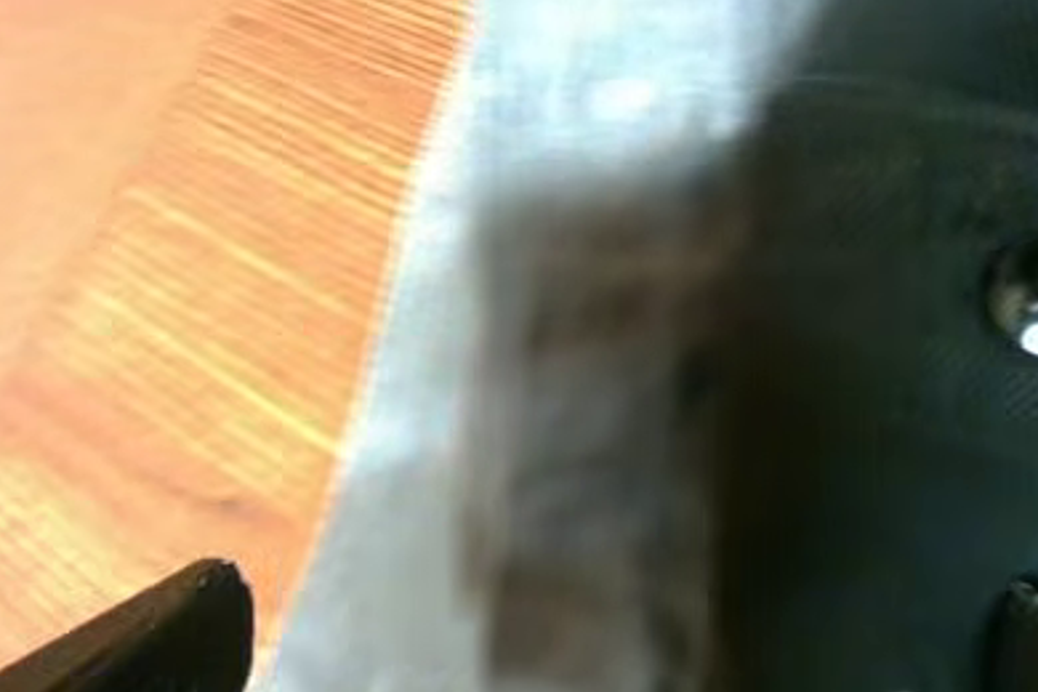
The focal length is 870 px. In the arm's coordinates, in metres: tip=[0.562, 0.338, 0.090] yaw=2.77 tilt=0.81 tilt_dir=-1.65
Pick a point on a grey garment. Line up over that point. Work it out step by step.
Grey garment: pixel (437, 666)
Where the gripper would land: (747, 597)
Error right in the image ≈ -0.051 m
Error up in the image ≈ -0.012 m
Image right, in the arm's axes = (cos(yaw), sin(yaw)) = (cos(2.77), sin(2.77)) = (-0.932, 0.363)
Image up, in the arm's axes = (-sin(yaw), cos(yaw)) = (-0.363, -0.932)
Move = error right × image right + error up × image up = -0.051 × (-0.932, 0.363) + (-0.012) × (-0.363, -0.932) = (0.052, -0.007) m
Target = tip + move = (0.562, 0.338) + (0.052, -0.007) = (0.614, 0.331) m
Length of the move = √(0.052² + (-0.007)²) = 0.052 m
Already lined up (within 0.02 m)? 0.052 ≥ 0.02, so no
